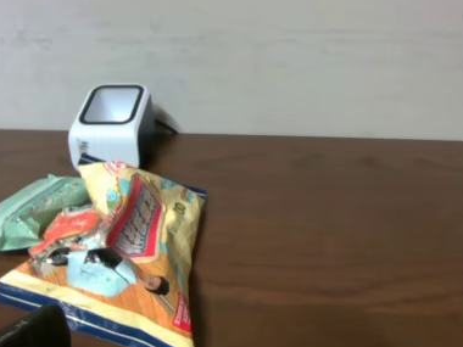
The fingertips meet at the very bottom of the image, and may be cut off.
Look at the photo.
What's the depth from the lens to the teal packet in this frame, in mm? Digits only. 348
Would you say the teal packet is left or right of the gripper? left
